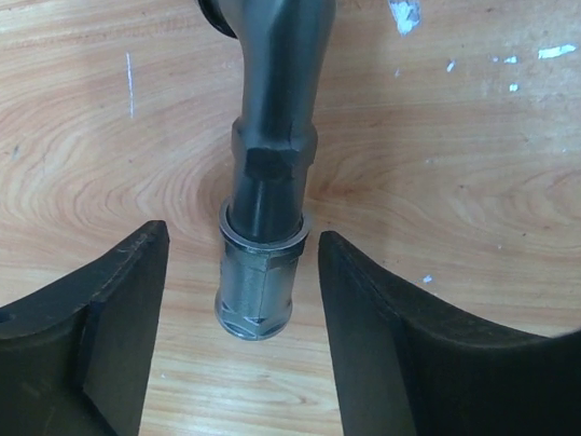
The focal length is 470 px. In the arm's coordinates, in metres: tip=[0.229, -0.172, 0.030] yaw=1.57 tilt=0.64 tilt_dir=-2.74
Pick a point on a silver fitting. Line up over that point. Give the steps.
Silver fitting: pixel (253, 303)
Where the gripper would land: (242, 239)
Offset right in the image: about 0.009 m
Offset up in the image: about -0.013 m
Image right, in the arm's axes = (cos(yaw), sin(yaw)) = (cos(1.57), sin(1.57)) = (0.001, 1.000)
Image up, in the arm's axes = (-sin(yaw), cos(yaw)) = (-1.000, 0.001)
Move = offset right * image right + offset up * image up = 0.009 * (0.001, 1.000) + (-0.013) * (-1.000, 0.001) = (0.013, 0.009) m
New position = tip + move = (0.229, -0.172) + (0.013, 0.009) = (0.242, -0.163) m
Distance to move = sqrt(0.013^2 + 0.009^2) = 0.016 m
Lined up to begin with (within 0.02 m)? 0.016 < 0.02, so yes
